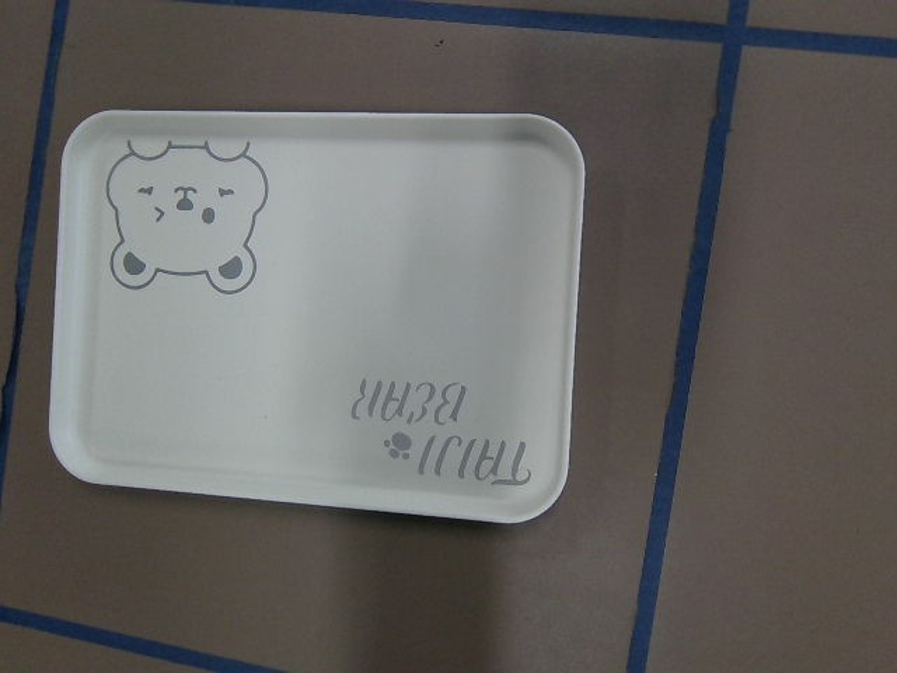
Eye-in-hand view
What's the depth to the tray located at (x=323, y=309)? 377 mm
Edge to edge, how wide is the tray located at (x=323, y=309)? 311 mm
